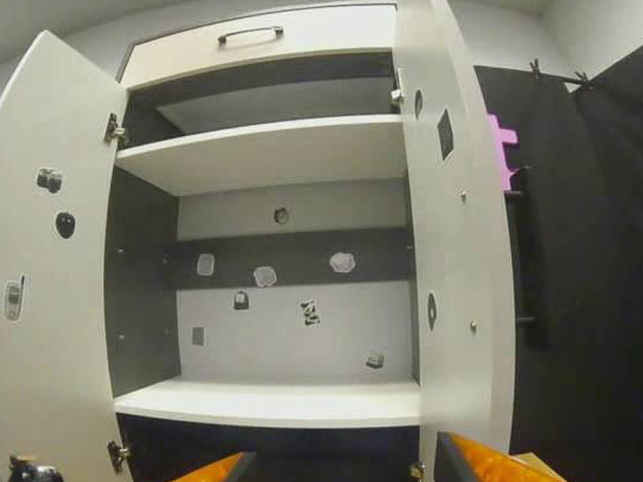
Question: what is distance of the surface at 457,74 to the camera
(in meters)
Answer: ~0.240 meters

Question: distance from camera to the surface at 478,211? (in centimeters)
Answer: ~22.8 centimeters

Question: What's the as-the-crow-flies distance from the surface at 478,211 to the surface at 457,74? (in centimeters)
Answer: ~12.0 centimeters

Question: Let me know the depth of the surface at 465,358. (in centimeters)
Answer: ~25.4 centimeters

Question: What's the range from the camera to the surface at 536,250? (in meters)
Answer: ~0.891 meters

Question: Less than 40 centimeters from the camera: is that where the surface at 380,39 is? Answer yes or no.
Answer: no

